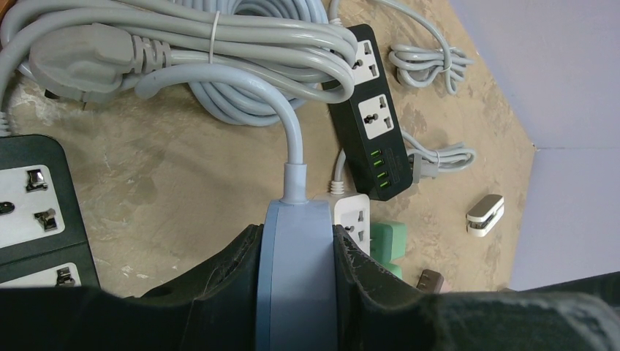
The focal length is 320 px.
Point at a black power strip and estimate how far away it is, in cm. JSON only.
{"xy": [365, 120], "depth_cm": 28.3}
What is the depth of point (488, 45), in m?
0.503
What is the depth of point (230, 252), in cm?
10.3
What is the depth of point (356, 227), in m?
0.296
